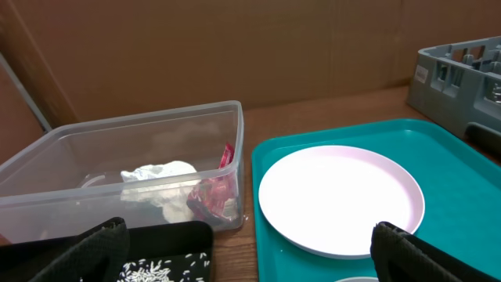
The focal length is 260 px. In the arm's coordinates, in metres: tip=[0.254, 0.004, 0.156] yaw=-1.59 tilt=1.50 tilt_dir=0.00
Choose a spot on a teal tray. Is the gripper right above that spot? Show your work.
Teal tray: at (456, 175)
Spot straight below the gripper: below the picture
Offset right in the picture ≈ 0.244 m
Offset up in the picture ≈ 0.195 m
Picture right, in the arm's axes = (cos(yaw), sin(yaw)) = (cos(-1.59), sin(-1.59)) = (-0.019, -1.000)
Picture up, in the arm's axes = (-sin(yaw), cos(yaw)) = (1.000, -0.019)
Move = offset right * picture right + offset up * picture up = 0.244 * (-0.019, -1.000) + 0.195 * (1.000, -0.019) = (0.190, -0.248) m
Target = tip + move = (0.254, 0.004) + (0.190, -0.248) = (0.444, -0.244) m
Length of the move = sqrt(0.190^2 + (-0.248)^2) = 0.312 m
Lined up (within 0.02 m)? 0.312 >= 0.02, so no
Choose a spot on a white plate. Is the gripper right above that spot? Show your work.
White plate: at (337, 188)
Spot straight below the gripper: below the picture
Offset right in the picture ≈ 0.090 m
Offset up in the picture ≈ 0.192 m
Picture right, in the arm's axes = (cos(yaw), sin(yaw)) = (cos(-1.59), sin(-1.59)) = (-0.019, -1.000)
Picture up, in the arm's axes = (-sin(yaw), cos(yaw)) = (1.000, -0.019)
Move = offset right * picture right + offset up * picture up = 0.090 * (-0.019, -1.000) + 0.192 * (1.000, -0.019) = (0.190, -0.094) m
Target = tip + move = (0.254, 0.004) + (0.190, -0.094) = (0.444, -0.090) m
Length of the move = sqrt(0.190^2 + (-0.094)^2) = 0.212 m
Lined up (within 0.02 m)? 0.212 >= 0.02, so no
